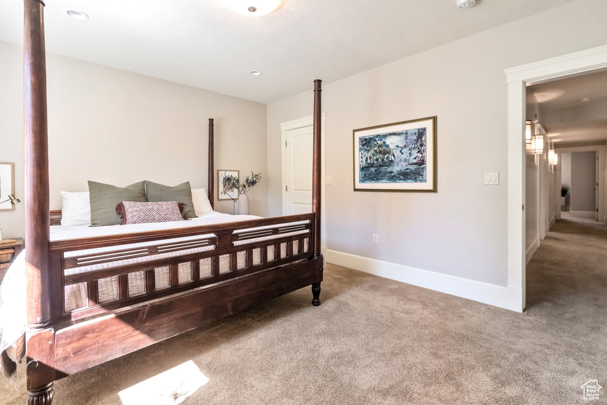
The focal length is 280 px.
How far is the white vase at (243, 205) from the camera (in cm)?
435.2
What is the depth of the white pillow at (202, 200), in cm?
381.2
